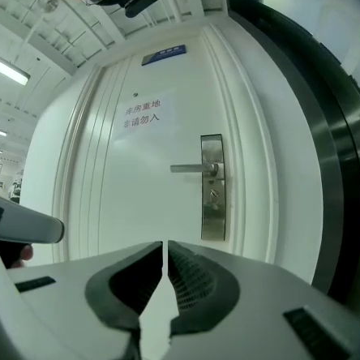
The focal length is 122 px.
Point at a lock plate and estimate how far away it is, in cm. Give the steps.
Pixel: (211, 189)
Endpoints: (202, 187), (225, 187)
Apparent size = 225 − 202 = 23 px
Physical size ≈ 6.8 cm
Distance = focal length × physical size / apparent size = 122 × 6.8 / 23 = 36.1 cm
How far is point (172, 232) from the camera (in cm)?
38.1
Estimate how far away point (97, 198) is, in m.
0.531
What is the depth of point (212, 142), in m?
0.376
